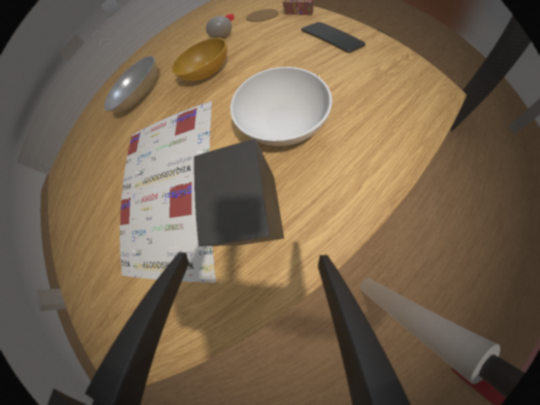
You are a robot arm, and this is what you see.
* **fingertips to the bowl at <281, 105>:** 0.03 meters right, 0.12 meters up, 0.19 meters forward.
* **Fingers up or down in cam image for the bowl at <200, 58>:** Up.
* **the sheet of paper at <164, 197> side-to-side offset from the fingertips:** 0.15 meters left.
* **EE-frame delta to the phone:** 0.16 meters right, 0.30 meters up, 0.29 meters forward.
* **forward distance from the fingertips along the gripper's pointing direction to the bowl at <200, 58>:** 0.32 meters.
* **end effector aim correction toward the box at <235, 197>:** 0.01 meters left, 0.04 meters up.
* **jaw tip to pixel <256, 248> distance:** 0.10 meters.
